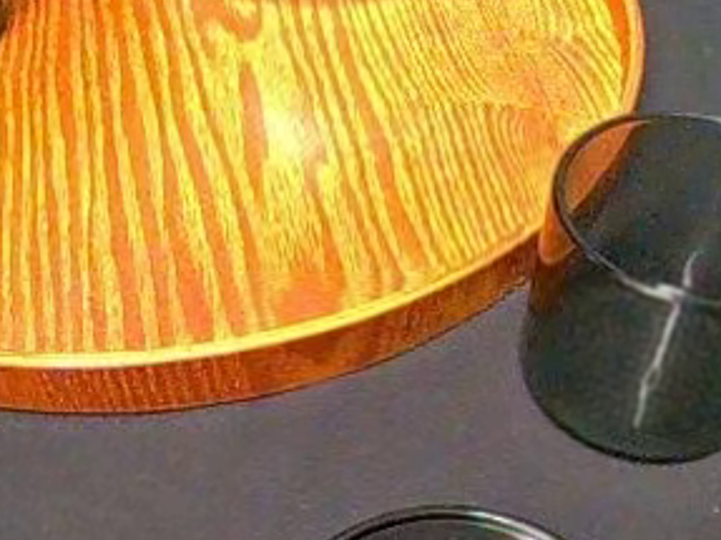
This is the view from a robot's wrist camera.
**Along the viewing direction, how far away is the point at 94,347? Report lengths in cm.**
approx. 26.1 cm

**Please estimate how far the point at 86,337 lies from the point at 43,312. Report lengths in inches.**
approx. 0.6 in

